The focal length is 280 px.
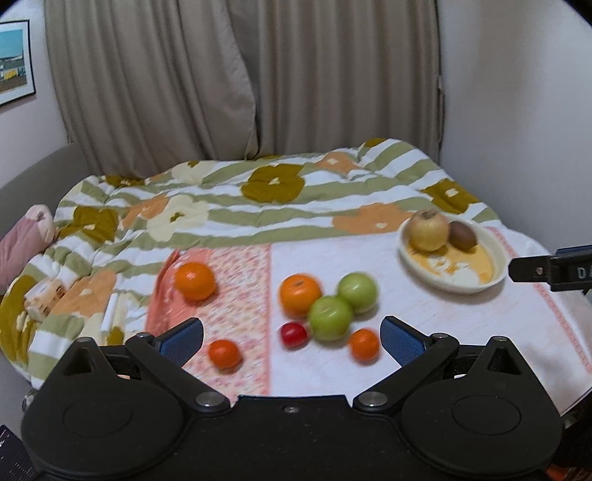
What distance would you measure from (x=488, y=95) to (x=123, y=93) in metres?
1.829

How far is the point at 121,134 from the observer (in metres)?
1.246

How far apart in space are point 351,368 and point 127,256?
0.845m

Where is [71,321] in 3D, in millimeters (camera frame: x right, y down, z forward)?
(-619, 182, 580)

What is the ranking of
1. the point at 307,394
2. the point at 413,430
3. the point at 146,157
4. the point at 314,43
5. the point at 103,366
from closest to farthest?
the point at 413,430
the point at 103,366
the point at 307,394
the point at 314,43
the point at 146,157

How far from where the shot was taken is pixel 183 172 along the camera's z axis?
1304 mm

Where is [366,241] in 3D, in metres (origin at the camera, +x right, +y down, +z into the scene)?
(0.133, -0.027, 0.478)

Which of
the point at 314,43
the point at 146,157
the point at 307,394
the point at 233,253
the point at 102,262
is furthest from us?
the point at 146,157

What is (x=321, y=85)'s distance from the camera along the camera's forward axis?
3.993 feet

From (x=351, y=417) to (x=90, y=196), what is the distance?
1.429 m

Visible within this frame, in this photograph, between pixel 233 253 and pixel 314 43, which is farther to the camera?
pixel 314 43

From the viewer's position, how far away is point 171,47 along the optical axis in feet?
3.265

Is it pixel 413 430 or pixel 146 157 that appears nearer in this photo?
pixel 413 430

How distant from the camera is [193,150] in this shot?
1339 millimetres

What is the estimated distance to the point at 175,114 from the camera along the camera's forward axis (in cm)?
119.9

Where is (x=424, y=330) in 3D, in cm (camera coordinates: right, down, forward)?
(17.2, 9.5, 32.0)

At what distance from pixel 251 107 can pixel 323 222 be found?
69.3cm

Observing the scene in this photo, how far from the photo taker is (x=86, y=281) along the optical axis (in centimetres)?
74.3

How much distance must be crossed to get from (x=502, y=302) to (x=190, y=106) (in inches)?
58.11

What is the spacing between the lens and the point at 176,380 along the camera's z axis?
0.068m

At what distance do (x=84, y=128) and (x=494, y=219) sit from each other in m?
2.046

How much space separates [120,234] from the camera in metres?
0.948

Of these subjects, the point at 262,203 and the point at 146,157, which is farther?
the point at 146,157
